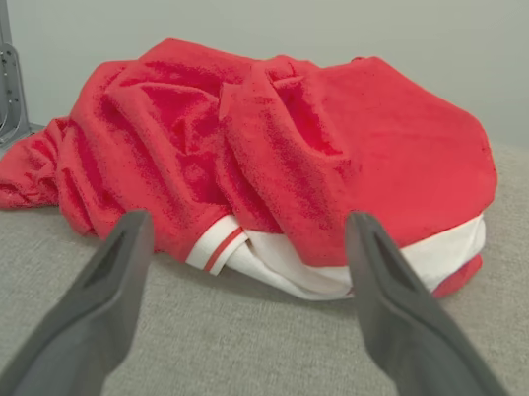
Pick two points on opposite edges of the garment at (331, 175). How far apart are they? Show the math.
True size ≈ 25.5 cm
Edges: (76, 103), (484, 219)
Size in the image = √((484 - 76)² + (219 - 103)²) = 424 px
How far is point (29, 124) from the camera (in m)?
0.996
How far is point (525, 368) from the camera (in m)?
0.236
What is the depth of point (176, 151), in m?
0.280
